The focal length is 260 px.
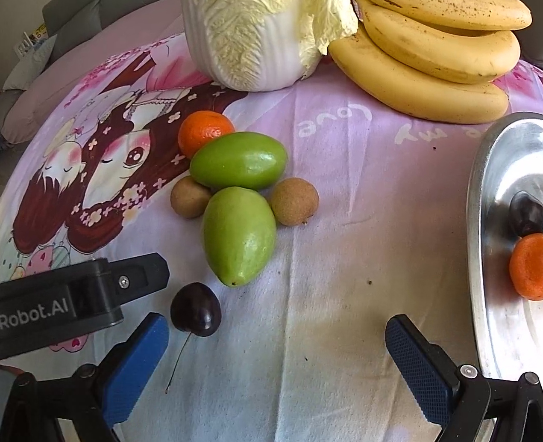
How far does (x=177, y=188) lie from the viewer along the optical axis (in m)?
0.154

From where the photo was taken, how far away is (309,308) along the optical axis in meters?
0.124

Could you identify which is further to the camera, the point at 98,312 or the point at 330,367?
the point at 330,367

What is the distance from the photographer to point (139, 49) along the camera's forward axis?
0.362 meters

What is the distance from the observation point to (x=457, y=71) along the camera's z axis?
12.5cm

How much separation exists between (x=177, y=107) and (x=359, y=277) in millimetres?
214

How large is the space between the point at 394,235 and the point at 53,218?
0.311 metres

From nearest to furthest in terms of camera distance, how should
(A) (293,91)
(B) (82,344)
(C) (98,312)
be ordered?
1. (C) (98,312)
2. (B) (82,344)
3. (A) (293,91)

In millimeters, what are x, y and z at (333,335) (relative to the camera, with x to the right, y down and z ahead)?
(30, 55, 115)

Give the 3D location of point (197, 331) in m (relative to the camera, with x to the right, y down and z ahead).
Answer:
(-0.037, 0.054, 0.118)

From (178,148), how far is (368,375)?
0.203 meters

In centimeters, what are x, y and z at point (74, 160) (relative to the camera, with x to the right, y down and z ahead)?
(-22.2, -7.2, 23.0)

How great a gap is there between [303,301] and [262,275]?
2.6 cm

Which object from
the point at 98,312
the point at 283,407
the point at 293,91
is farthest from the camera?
the point at 293,91

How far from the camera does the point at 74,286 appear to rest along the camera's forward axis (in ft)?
0.203

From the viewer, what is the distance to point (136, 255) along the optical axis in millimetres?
161

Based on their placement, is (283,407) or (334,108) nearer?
(283,407)

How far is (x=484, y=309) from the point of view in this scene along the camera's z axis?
0.076m

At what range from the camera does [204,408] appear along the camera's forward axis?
0.356ft

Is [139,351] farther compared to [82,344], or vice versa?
[82,344]

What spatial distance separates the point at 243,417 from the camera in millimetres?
103

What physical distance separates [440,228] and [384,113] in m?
0.093

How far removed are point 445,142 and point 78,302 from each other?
0.216 m
